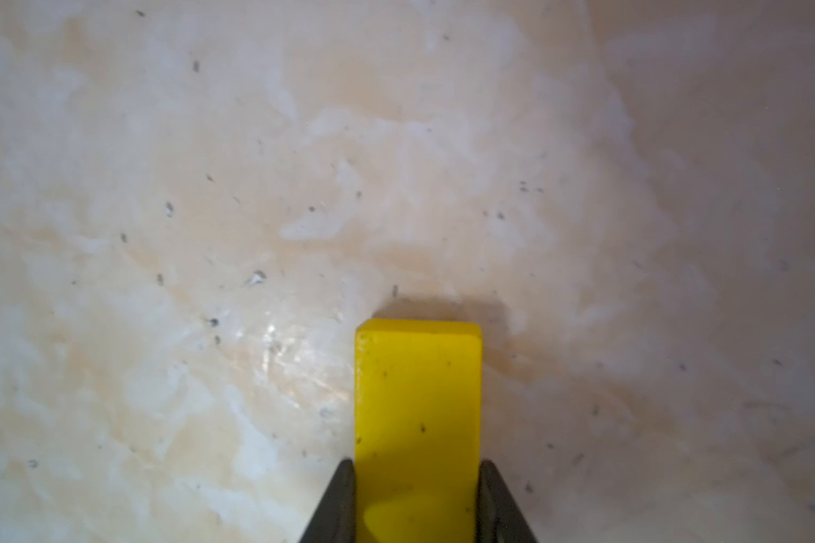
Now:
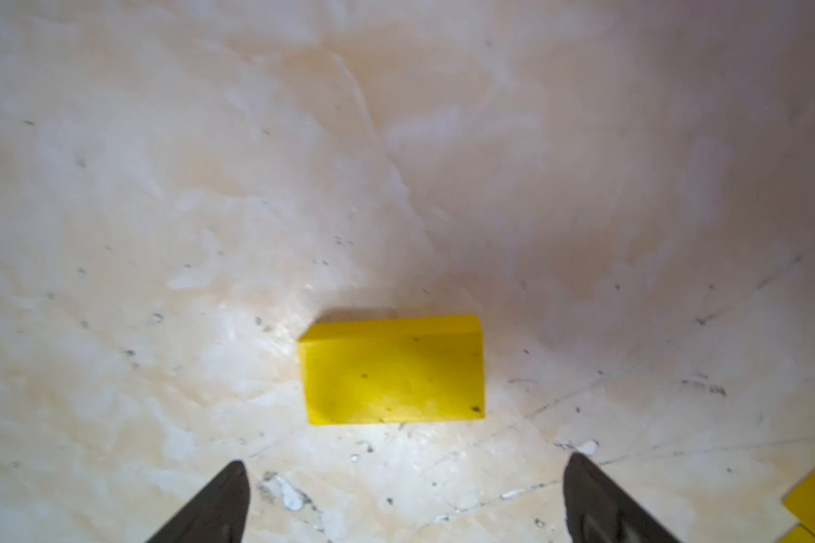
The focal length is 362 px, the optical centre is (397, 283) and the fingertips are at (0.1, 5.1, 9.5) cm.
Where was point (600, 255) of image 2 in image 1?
out of view
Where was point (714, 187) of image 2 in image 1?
out of view
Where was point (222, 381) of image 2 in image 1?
[333, 371]
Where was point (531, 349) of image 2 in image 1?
[785, 360]
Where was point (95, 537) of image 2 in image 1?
out of view
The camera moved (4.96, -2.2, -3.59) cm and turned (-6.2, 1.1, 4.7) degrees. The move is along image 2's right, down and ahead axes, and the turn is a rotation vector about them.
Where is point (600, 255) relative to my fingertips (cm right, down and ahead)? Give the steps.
In image 1: out of view, so can't triangulate
Depth ~ 12.3 cm
Right of the camera = (x - centre x) * depth / focal length = (600 - 397) * 12.3 / 362 = 6.9 cm
Down from the camera = (y - centre y) * depth / focal length = (255 - 283) * 12.3 / 362 = -1.0 cm
From the fingertips = (right, down, depth) - fingertips = (6.9, -1.0, 12.3) - (0.1, 5.1, 9.5) = (6.8, -6.1, 2.8) cm
Between the fingers? no
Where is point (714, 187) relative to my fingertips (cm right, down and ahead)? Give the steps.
In image 1: out of view, so can't triangulate
Depth ~ 11.7 cm
Right of the camera ~ 10.3 cm
Down from the camera ~ -2.9 cm
From the fingertips = (right, down, depth) - fingertips = (10.3, -2.9, 11.7) - (0.1, 5.1, 9.5) = (10.2, -8.0, 2.2) cm
Between the fingers? no
